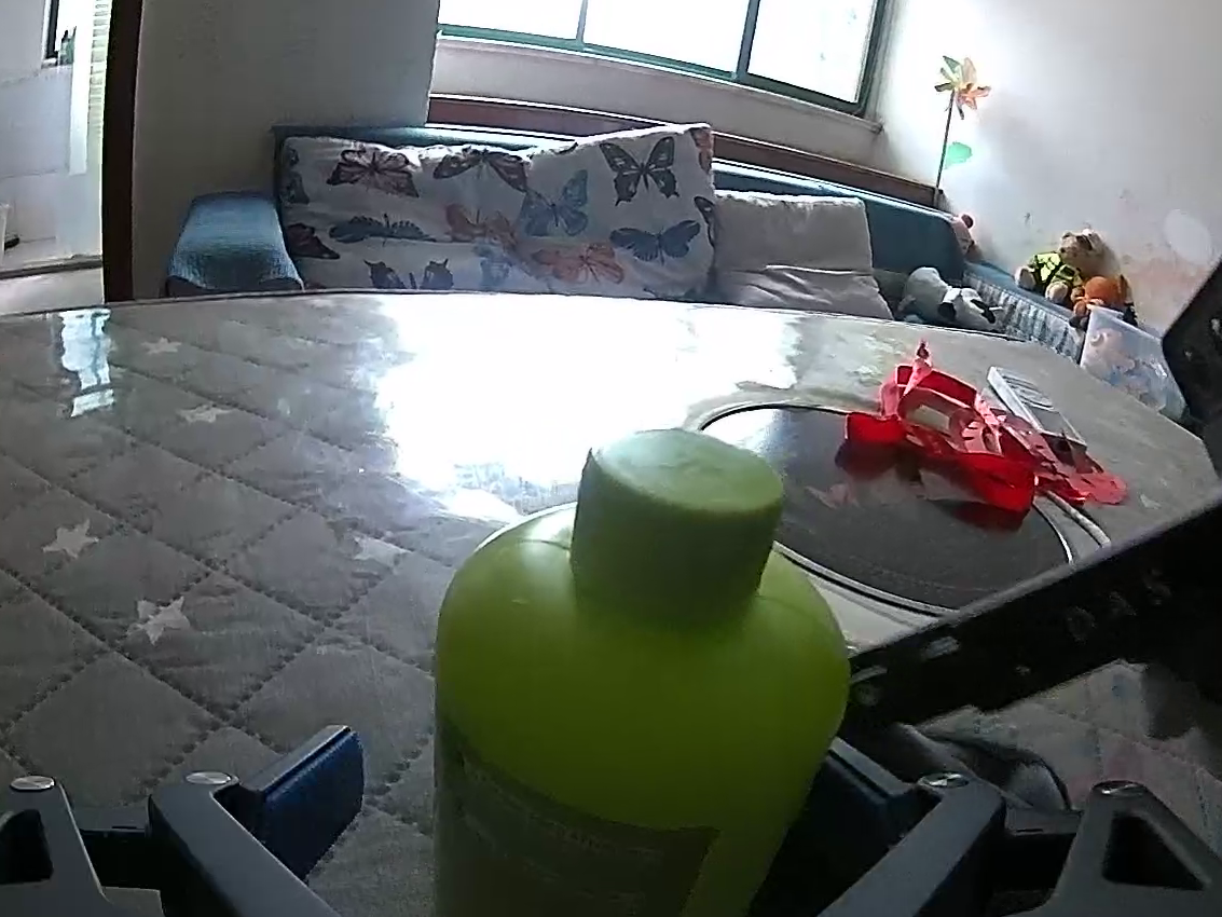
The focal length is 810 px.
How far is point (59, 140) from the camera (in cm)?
284.6
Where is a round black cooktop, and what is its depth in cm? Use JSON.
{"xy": [878, 521], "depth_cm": 37.8}
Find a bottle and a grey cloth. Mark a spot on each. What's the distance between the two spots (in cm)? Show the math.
Bottle: pixel (639, 672), depth ≈ 9.4 cm
Grey cloth: pixel (118, 550), depth ≈ 26.0 cm
Gap in the image plane ≈ 17.7 cm
Depth gap = 26.0 - 9.4 = 16.6 cm
Total distance = sqrt(gap in the image plane^2 + depth gap^2) = sqrt(17.7^2 + 16.6^2) = 24.3 cm
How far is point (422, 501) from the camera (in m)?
0.32
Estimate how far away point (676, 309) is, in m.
0.66
